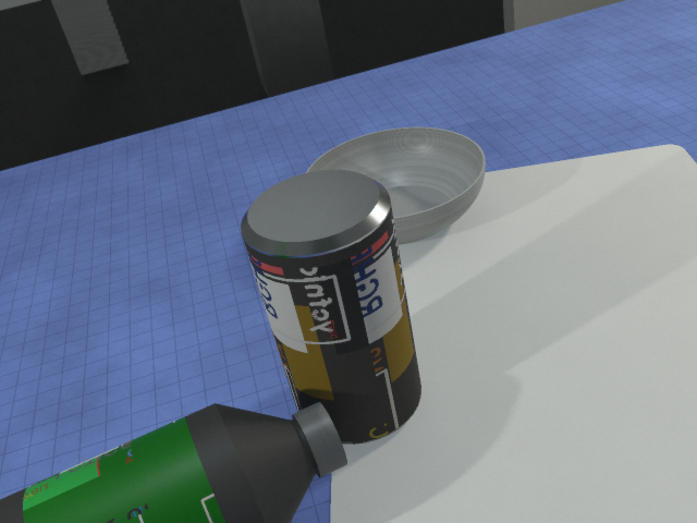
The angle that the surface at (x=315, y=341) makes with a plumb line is 0 deg.
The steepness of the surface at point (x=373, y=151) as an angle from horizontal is 67 deg.
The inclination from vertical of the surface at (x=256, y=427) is 53 deg.
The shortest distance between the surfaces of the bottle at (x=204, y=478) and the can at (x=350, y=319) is 0.6 centimetres.
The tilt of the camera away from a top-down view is 55 deg.
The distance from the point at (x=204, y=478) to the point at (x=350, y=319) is 8.6 centimetres.
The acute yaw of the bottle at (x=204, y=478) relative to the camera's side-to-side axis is 25 deg.
